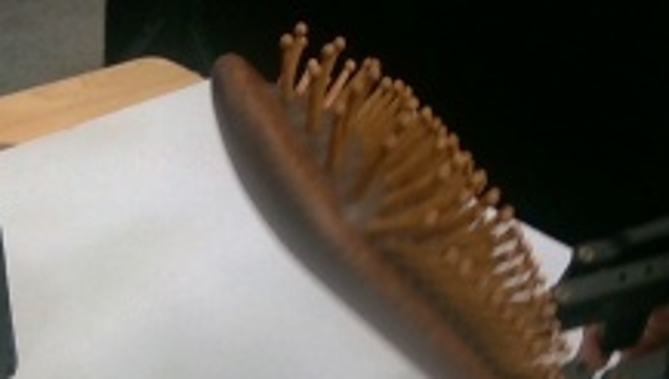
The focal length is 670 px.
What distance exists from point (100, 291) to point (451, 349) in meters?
0.264

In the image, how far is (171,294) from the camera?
0.395m

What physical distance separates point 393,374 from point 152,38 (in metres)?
1.306

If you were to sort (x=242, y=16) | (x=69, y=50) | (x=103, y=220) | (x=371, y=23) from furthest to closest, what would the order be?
(x=69, y=50) > (x=242, y=16) > (x=371, y=23) > (x=103, y=220)

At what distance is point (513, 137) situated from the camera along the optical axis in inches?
44.57

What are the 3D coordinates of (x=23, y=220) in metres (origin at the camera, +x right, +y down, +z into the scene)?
(-0.200, 0.020, 0.414)

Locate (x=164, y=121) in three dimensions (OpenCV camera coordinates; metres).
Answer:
(-0.144, -0.057, 0.559)

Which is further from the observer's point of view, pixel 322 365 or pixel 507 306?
pixel 322 365

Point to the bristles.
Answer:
(396,189)

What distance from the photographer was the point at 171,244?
0.432m

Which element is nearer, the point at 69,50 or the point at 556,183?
the point at 556,183

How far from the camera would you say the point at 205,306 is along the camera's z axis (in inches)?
15.54

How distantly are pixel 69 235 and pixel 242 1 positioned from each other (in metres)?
1.054

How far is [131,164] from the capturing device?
0.496 meters

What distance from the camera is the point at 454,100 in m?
1.178

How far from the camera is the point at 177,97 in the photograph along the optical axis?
1.972 ft

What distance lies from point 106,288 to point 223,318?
0.072 metres

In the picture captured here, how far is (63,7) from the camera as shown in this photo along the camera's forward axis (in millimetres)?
2155
